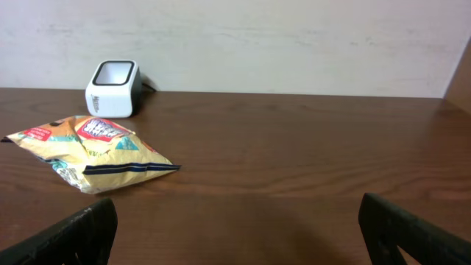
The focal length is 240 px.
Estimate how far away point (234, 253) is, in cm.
25.2
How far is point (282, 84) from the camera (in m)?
0.60
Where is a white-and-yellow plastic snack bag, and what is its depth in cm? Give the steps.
Location: (97, 154)
Opposite edges: (69, 183), (114, 123)
Apparent span = √((114 − 69)² + (183 − 123)²) = 75 px
True span ≈ 9.8 cm
Depth = focal length × true span ÷ apparent span = 240 × 9.8 ÷ 75 = 31.4 cm
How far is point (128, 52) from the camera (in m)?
0.57
